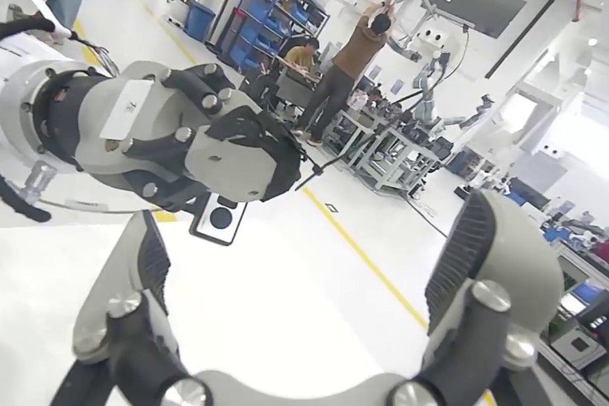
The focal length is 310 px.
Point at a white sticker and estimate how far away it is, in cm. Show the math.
Pixel: (134, 93)
Endpoints: (110, 139), (141, 80)
Span in the image = √((141 - 110)² + (139 - 80)²) = 67 px
Actual span ≈ 3.9 cm
Distance = focal length · actual span / span in the image = 310 · 3.9 / 67 = 18.0 cm
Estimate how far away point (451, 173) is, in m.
6.45
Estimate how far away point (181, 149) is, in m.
0.14
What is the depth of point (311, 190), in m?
2.92
